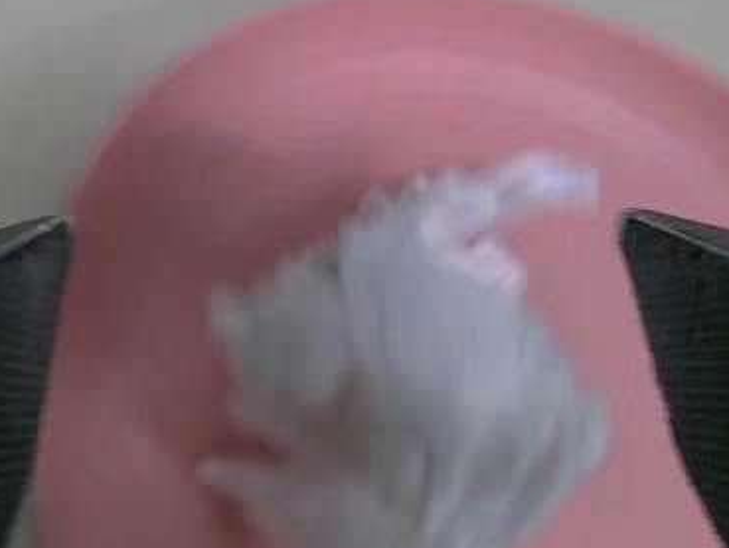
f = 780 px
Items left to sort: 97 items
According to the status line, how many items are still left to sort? There are 97 items left to sort.
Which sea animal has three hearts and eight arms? The octopus has three hearts and eight arms.
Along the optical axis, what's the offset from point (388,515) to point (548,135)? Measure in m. 0.067 m more distance.
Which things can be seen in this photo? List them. Crumpled whitish wad, pink round dish, dark gripper fingers, pale surface
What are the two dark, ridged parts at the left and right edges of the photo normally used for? Gripping and holding objects
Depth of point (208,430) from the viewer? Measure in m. 0.147 m from the camera.
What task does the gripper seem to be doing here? Picking up or putting down a crumpled item
